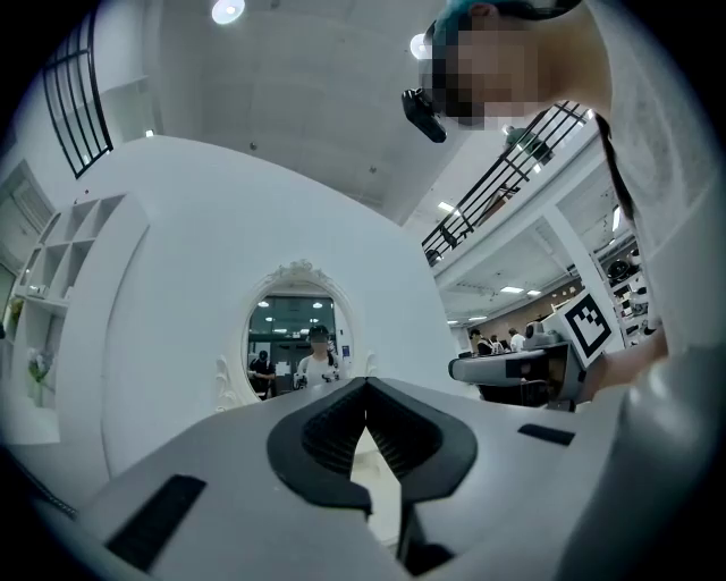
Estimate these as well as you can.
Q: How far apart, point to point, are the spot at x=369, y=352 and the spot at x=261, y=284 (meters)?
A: 0.535 meters.
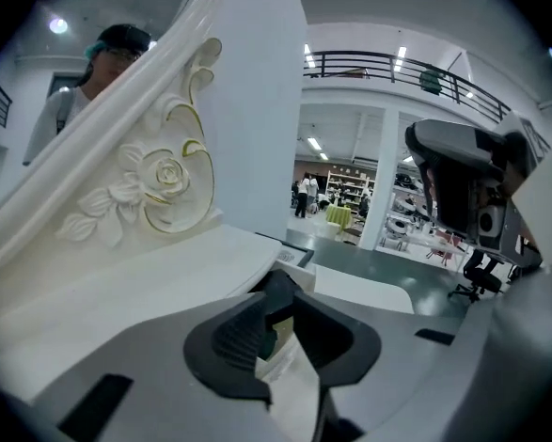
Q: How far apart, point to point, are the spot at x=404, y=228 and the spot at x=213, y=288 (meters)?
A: 2.927 meters.
